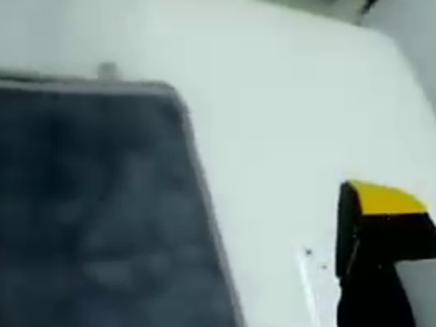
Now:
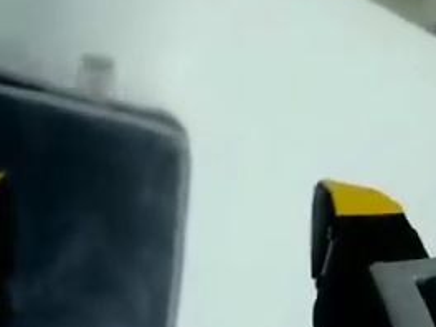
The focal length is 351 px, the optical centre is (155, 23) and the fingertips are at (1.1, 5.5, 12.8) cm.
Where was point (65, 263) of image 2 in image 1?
[125, 192]
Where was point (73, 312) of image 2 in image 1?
[142, 229]
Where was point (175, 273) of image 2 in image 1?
[204, 193]
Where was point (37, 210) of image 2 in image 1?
[94, 160]
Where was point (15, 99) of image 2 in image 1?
[56, 93]
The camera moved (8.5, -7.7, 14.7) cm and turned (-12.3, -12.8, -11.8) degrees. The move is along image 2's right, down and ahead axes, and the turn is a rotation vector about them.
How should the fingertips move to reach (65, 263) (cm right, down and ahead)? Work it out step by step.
Same point in image 1: (125, 192)
Lens distortion: too large to triangulate
Depth ≈ 20.2 cm
Right of the camera ≈ -6.5 cm
Down from the camera ≈ 17.2 cm
Offset = (right, down, depth) − fingertips = (-6.5, 17.2, 20.2) − (1.1, 5.5, 12.8) = (-7.6, 11.7, 7.4) cm
Between the fingers? no
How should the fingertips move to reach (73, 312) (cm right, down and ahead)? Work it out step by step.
Same point in image 1: (142, 229)
Lens distortion: too large to triangulate
Depth ≈ 18.5 cm
Right of the camera ≈ -6.0 cm
Down from the camera ≈ 21.1 cm
Offset = (right, down, depth) − fingertips = (-6.0, 21.1, 18.5) − (1.1, 5.5, 12.8) = (-7.1, 15.6, 5.7) cm
Between the fingers? no
